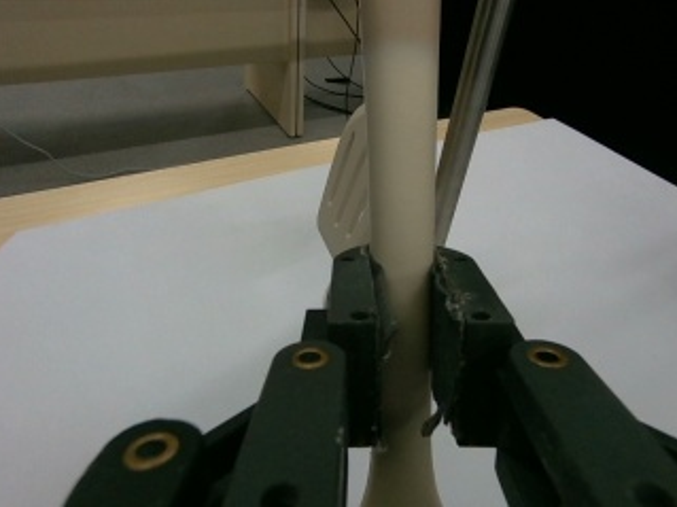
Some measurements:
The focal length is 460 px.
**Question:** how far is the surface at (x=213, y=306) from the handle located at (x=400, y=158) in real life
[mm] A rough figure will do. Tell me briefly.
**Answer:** They're about 306 mm apart.

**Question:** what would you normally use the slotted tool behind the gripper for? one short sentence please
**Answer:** it looks like a spatula, which is normally used for flipping or lifting food while cooking.

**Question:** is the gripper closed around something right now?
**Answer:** yes, it's holding a pole-like object

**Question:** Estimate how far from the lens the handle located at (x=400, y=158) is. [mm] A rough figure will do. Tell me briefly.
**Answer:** The handle located at (x=400, y=158) sits about 89 mm away.

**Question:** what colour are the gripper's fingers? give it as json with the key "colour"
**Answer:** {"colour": "black"}

